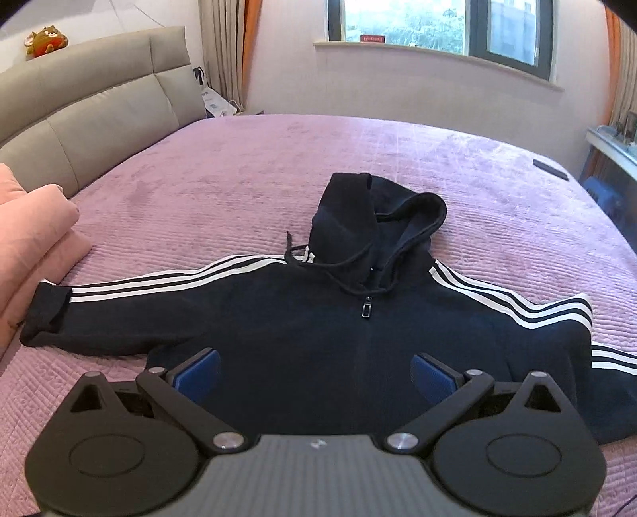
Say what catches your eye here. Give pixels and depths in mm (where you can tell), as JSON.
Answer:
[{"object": "folded blanket", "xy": [28, 235]}, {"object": "dark navy zip-up hooded jacket", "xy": [311, 322], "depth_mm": 377}, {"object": "padded headboard", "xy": [92, 103], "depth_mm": 787}, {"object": "curtains", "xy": [251, 48], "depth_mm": 1537}, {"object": "pinkish-lilac quilted bedspread", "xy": [247, 167], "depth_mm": 801}]

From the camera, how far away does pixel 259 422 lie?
0.280m

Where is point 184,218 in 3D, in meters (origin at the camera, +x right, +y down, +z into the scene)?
(-0.297, -0.138, 0.613)

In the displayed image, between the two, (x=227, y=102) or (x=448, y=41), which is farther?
(x=227, y=102)

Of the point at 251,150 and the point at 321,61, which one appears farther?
the point at 321,61

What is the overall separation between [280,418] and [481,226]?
0.543 meters

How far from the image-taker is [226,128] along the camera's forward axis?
3.862ft

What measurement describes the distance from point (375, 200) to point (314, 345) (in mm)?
291

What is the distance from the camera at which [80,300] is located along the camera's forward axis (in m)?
0.422

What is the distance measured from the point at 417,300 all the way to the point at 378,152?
639mm

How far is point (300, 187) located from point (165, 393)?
2.184ft

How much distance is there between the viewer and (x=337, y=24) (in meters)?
1.389

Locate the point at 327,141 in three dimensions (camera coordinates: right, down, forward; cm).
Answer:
(3.5, -47.4, 95.0)

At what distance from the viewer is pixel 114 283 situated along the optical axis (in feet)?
1.465

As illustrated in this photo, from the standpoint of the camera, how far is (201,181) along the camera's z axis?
0.752 metres

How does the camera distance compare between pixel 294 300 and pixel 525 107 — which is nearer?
pixel 294 300

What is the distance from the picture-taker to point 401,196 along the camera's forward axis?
1.744 feet

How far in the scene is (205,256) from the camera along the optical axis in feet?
1.675
